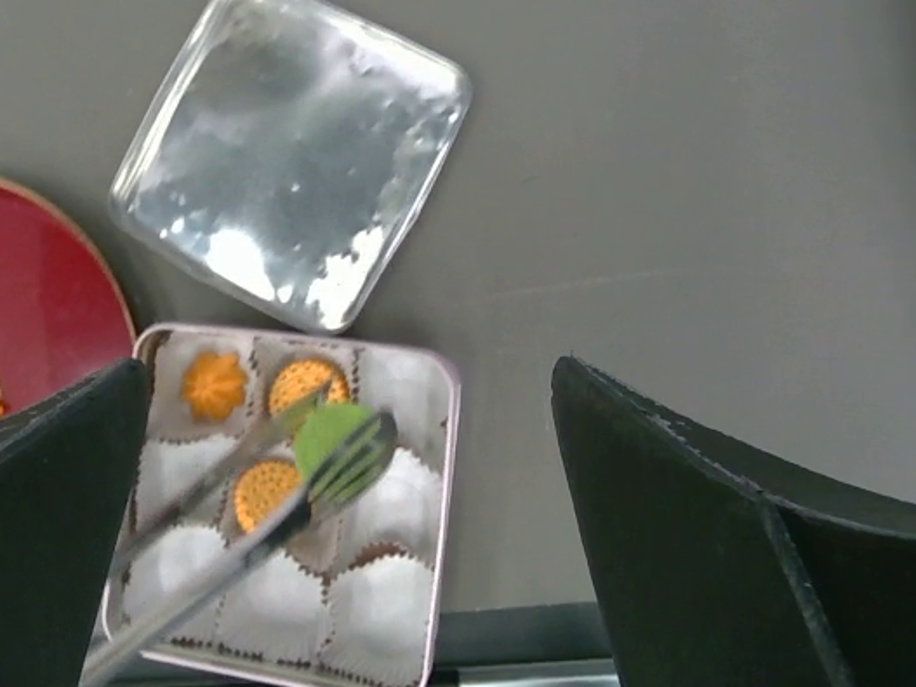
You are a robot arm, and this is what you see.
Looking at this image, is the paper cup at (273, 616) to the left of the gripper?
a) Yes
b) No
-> a
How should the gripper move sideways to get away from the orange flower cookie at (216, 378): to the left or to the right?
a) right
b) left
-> a
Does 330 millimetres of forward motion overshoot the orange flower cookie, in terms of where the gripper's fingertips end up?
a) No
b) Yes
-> b
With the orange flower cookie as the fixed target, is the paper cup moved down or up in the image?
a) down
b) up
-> b
